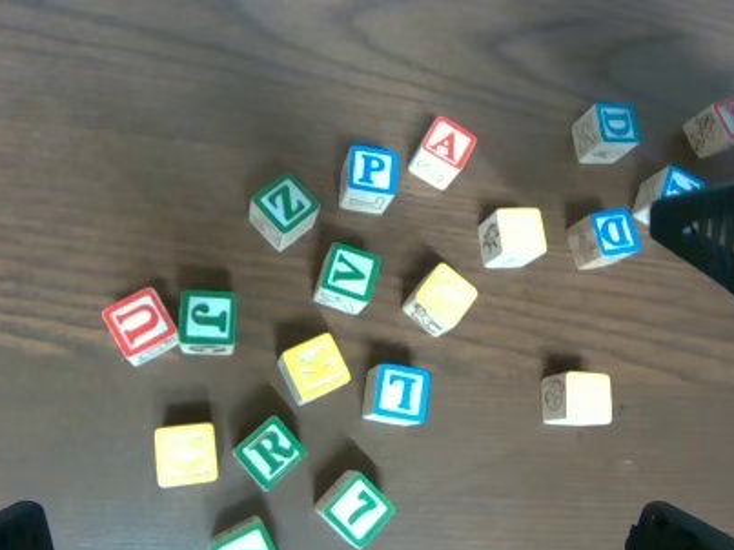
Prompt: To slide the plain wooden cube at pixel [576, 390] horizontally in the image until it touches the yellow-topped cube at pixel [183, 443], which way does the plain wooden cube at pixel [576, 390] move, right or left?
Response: left

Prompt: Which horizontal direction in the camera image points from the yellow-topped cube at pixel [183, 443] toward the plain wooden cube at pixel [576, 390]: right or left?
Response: right

